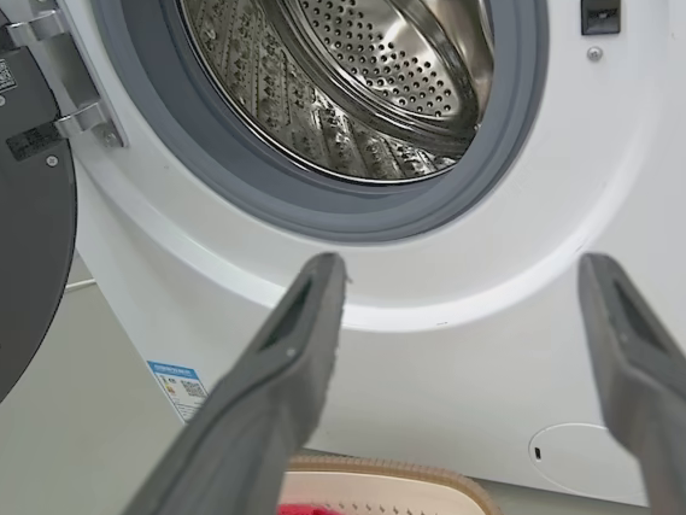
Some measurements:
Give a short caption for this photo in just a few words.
Gripper facing an open washing machine
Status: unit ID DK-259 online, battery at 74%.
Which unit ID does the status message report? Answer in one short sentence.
The unit ID is DK-259.
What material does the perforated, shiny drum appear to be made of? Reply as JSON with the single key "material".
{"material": "metal"}
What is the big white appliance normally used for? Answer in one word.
Laundry
Which is at a greater distance from the camera, the spot at x=275, y=443 or the machine located at x=649, y=170?
the machine located at x=649, y=170
